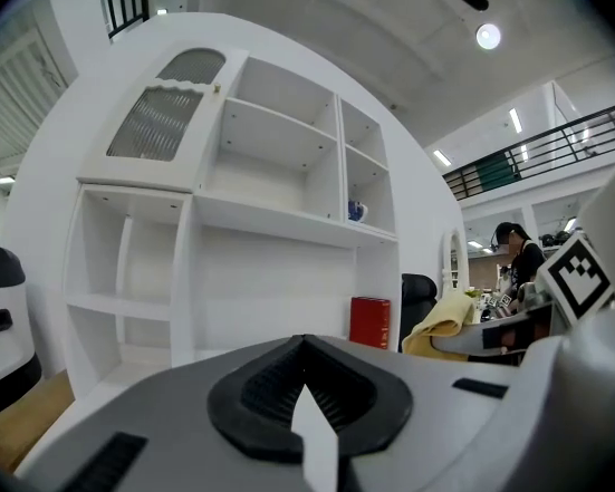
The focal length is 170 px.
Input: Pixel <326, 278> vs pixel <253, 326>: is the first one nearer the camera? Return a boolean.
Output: False
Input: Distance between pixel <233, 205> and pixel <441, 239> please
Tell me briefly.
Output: Close to 1.681 meters.
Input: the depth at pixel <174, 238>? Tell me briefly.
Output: Somewhere near 0.451 meters.
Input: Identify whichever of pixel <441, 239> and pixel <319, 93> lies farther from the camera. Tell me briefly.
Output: That's pixel <441, 239>.
